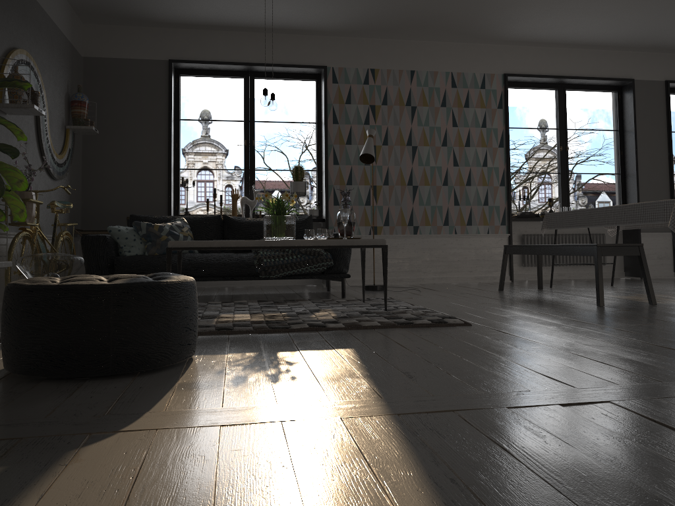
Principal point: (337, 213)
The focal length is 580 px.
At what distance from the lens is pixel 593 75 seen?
7614 mm

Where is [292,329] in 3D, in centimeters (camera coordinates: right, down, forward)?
(-25, 63, 316)

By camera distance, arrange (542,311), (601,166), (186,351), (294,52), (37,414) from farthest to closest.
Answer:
(601,166), (294,52), (542,311), (186,351), (37,414)

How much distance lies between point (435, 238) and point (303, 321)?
13.1 ft

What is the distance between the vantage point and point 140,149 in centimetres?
659

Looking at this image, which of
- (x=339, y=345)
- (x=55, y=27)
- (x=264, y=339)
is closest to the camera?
(x=339, y=345)

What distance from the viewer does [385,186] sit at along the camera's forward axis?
23.1ft

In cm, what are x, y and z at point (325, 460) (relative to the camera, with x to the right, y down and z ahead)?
(-3, 53, 124)

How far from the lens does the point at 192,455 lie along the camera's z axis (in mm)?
1285

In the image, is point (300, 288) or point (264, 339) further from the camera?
point (300, 288)

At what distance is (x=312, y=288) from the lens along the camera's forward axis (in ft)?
21.4

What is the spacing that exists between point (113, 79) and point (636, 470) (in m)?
6.57

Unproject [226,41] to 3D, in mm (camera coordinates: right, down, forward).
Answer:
(-1299, -2013, 6822)

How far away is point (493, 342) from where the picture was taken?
274cm

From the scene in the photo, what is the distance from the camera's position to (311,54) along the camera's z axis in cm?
698

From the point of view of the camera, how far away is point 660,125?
7733mm

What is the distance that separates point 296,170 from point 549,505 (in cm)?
598

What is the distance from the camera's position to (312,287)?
664 centimetres

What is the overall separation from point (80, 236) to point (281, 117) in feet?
106

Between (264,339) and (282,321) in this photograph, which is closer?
(264,339)

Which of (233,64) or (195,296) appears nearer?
(195,296)

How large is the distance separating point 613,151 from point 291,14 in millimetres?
41173

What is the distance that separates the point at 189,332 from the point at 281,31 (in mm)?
5251
